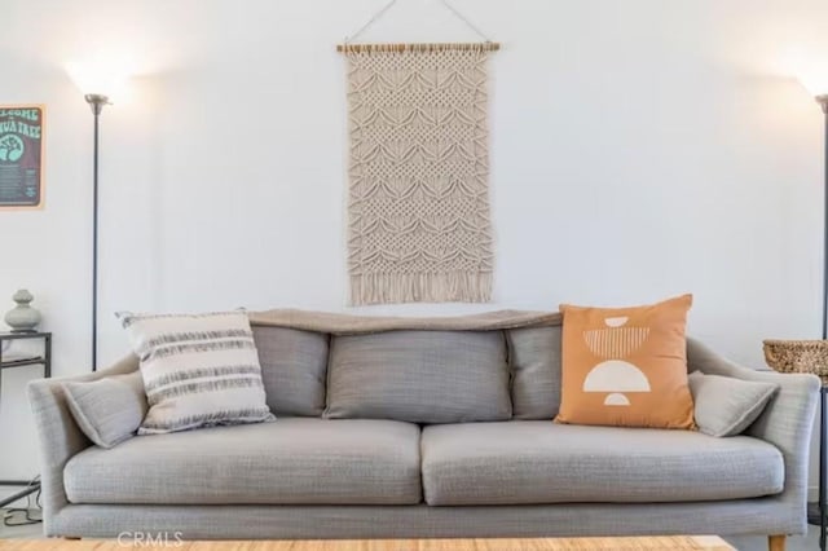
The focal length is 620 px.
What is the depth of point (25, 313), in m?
2.62
